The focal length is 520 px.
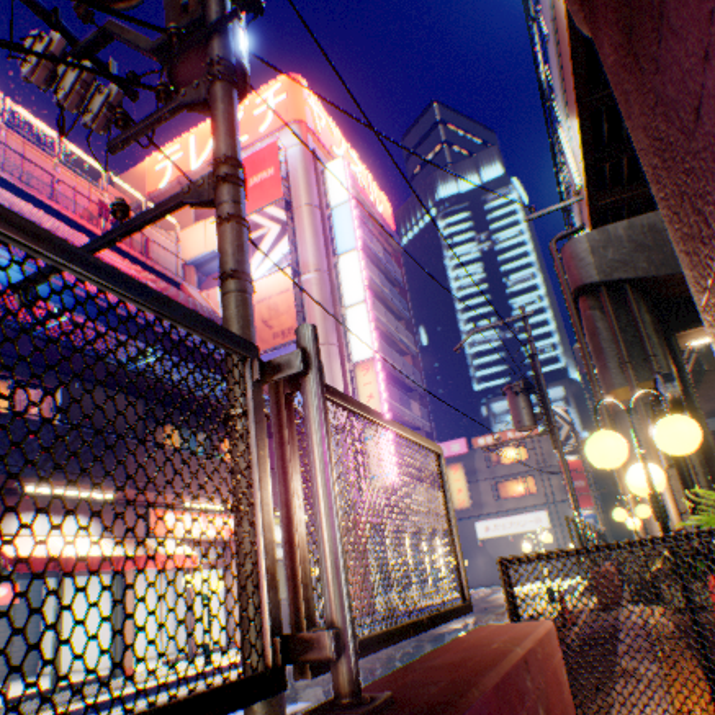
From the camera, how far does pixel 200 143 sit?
1479 inches

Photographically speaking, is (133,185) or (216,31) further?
(133,185)

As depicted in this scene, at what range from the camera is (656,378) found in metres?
6.74

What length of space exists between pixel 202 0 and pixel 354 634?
5.36m

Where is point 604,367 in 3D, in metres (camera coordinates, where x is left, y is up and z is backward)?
(-6.27, -0.31, -13.46)

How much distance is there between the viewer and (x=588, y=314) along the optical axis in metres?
14.1

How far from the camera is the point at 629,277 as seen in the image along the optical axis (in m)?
13.3

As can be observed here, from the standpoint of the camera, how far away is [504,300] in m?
81.3

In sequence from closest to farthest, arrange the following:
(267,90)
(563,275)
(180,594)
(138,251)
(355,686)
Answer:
(180,594) → (355,686) → (563,275) → (138,251) → (267,90)

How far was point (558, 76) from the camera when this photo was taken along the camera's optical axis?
11.4 metres

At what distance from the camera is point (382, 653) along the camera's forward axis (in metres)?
11.6

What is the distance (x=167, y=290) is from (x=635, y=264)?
17.8 meters

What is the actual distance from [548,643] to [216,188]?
11.6 ft

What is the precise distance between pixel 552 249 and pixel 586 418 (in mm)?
61629

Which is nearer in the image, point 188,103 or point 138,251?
point 188,103

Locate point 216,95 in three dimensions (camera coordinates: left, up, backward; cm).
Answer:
(102, 187, -395)

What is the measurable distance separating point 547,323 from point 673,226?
79.0 metres

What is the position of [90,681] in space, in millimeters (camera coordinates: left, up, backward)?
(6138, -7473, -11312)

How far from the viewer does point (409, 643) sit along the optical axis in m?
12.7

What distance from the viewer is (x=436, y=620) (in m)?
2.79

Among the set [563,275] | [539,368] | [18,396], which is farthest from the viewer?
[539,368]

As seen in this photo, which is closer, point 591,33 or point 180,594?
point 180,594

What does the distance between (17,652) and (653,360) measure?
19846 mm
